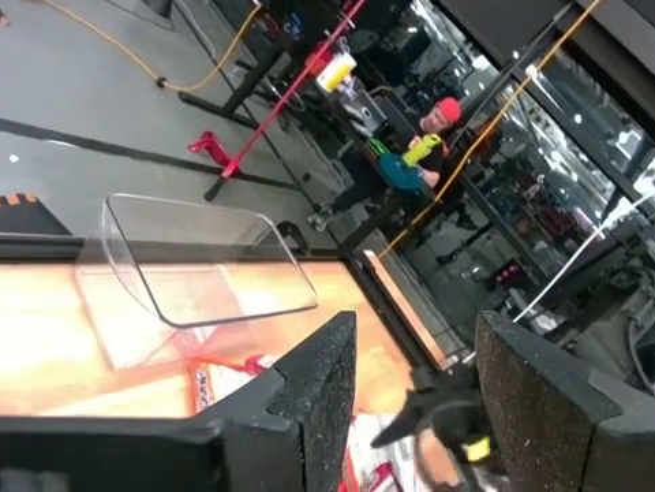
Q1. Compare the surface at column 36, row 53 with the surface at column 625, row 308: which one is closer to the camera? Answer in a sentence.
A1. Of the surface at column 36, row 53 and the surface at column 625, row 308, nearest the camera position is the surface at column 625, row 308.

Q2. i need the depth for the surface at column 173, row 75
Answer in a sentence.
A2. The camera sees the surface at column 173, row 75 at a depth of 9.4 ft.

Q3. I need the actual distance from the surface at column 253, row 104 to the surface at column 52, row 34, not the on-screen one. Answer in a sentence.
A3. The real-world distance between the surface at column 253, row 104 and the surface at column 52, row 34 is approximately 4.5 ft.

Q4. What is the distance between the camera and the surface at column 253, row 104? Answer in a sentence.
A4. Looking through the camera, the surface at column 253, row 104 is about 11.2 ft away.

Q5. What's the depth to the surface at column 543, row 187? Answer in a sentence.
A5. As far as I can tell, the surface at column 543, row 187 is 10.4 ft from the camera.

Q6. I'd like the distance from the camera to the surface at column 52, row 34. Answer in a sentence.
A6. The distance from the camera to the surface at column 52, row 34 comes out to 7.5 ft.

